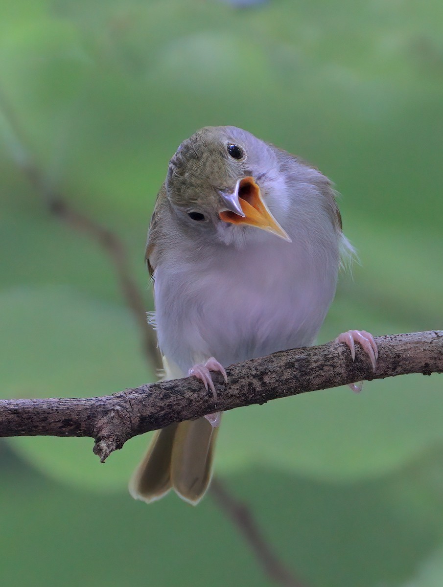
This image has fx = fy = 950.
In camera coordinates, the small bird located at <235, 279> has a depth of 9 inches.
